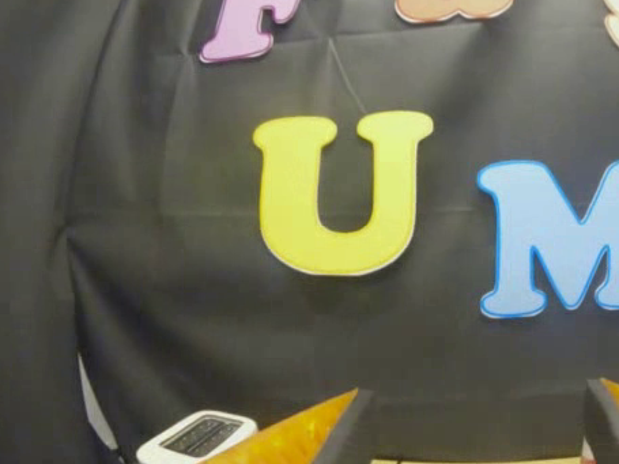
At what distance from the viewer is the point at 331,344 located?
0.836 metres

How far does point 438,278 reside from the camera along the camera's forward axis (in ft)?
2.442

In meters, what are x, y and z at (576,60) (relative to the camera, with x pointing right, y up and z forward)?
(0.485, 0.378, 0.652)

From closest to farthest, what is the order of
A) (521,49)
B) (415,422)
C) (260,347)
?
(521,49)
(415,422)
(260,347)

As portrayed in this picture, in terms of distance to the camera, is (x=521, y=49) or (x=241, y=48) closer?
(x=521, y=49)

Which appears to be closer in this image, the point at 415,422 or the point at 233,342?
the point at 415,422

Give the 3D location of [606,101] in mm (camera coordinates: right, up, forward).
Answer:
(532, 278, 630)

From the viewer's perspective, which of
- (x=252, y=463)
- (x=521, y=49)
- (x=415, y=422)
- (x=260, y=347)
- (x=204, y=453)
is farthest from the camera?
(x=260, y=347)

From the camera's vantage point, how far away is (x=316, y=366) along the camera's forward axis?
0.851 m

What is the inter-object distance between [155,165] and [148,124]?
0.385ft

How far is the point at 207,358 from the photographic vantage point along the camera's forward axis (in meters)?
0.922

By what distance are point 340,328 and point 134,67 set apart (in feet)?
2.881

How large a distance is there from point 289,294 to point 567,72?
729mm

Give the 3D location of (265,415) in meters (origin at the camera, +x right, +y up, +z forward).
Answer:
(-0.128, -0.454, 0.895)

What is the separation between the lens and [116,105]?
3.259 feet

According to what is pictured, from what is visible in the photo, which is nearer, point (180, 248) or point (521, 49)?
point (521, 49)

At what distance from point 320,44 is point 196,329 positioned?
731 millimetres

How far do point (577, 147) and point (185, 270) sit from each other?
836mm

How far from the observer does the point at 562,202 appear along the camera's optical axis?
0.653 m

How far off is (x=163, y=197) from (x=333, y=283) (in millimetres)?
438

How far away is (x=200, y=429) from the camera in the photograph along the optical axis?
692 mm

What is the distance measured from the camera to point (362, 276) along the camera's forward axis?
2.612 ft

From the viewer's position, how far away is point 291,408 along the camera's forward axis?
0.875 m
